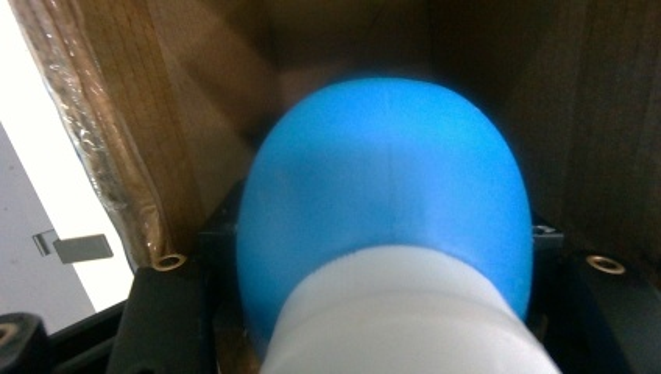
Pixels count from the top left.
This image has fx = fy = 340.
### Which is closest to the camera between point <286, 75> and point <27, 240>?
Point <286, 75>.

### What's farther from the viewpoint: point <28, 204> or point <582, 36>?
Point <28, 204>.

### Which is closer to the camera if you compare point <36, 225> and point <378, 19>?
Point <378, 19>.

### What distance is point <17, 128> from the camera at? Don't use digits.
Twenty-four centimetres.

